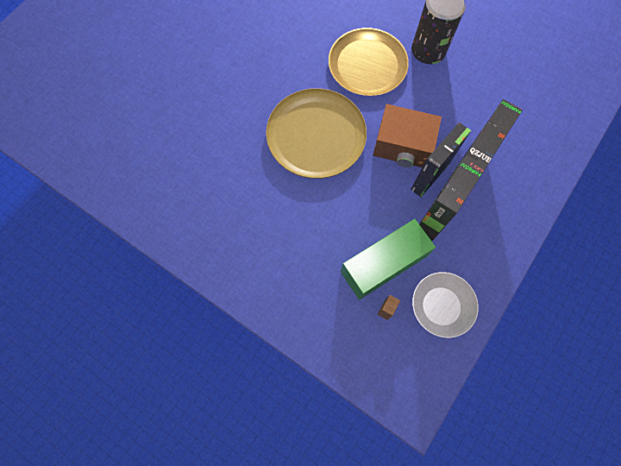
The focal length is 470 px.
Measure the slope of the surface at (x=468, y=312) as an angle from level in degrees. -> 44
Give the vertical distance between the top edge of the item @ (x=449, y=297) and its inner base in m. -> 0.020
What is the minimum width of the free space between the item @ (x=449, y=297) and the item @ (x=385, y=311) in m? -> 0.023
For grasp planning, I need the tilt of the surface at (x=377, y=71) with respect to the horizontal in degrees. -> 0
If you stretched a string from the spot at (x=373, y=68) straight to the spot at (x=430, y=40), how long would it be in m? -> 0.111
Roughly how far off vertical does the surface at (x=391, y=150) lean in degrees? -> 0
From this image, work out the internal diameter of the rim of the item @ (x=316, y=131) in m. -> 0.172
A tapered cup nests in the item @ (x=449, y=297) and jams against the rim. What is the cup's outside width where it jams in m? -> 0.098
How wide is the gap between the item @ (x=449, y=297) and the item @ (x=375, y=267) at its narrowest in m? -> 0.027
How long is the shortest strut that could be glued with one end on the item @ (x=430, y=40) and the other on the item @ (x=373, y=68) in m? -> 0.014
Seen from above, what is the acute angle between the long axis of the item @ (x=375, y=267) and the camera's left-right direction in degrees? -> 32
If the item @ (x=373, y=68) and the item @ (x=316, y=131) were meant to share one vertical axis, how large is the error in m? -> 0.177
